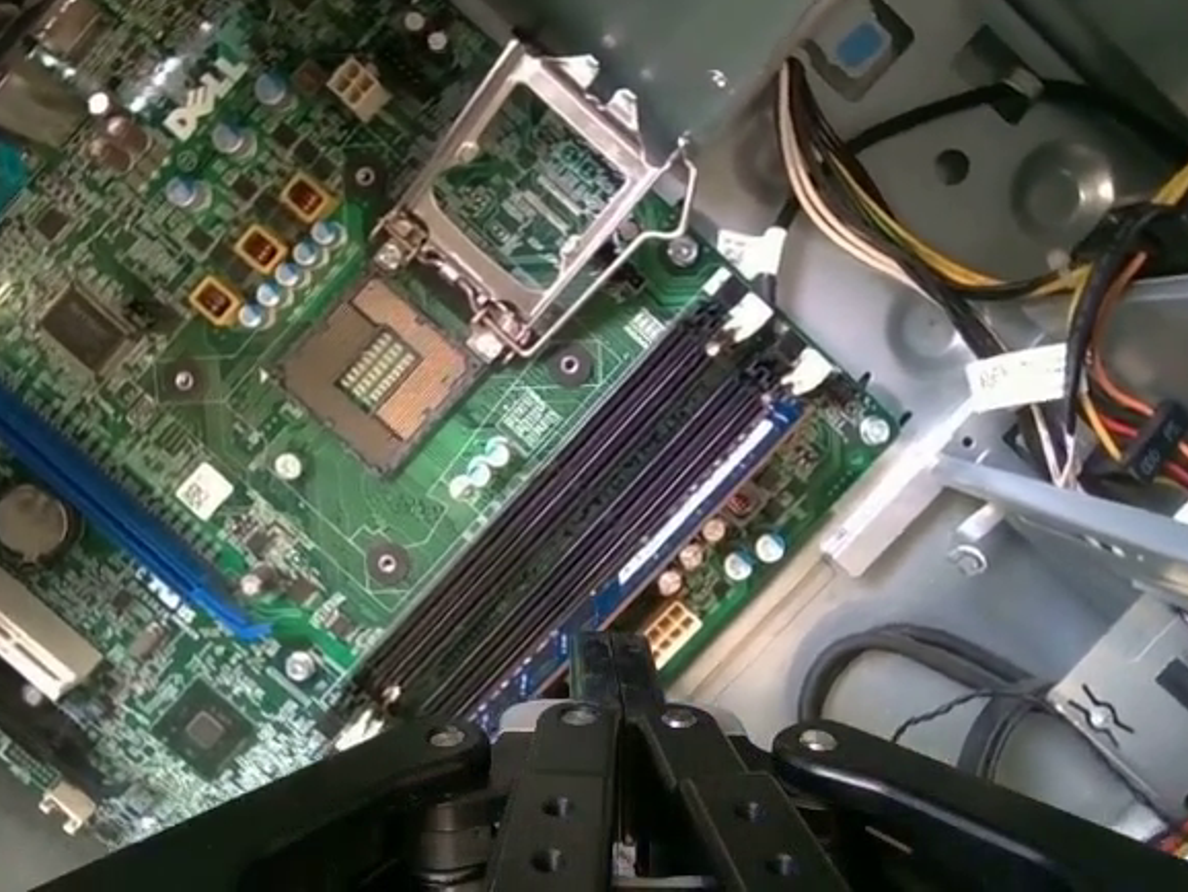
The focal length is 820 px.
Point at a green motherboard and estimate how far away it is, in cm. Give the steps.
Location: (179, 301)
Edge pixels: (14, 204), (448, 567)
Span in pixels = √((448 − 14)² + (567 − 204)²) = 566 px
Physical span ≈ 15.5 cm
Distance = focal length × physical span / span in pixels = 820 × 15.5 / 566 = 22.5 cm
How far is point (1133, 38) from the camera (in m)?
0.205
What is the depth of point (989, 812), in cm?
8.9
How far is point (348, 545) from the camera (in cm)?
22.7
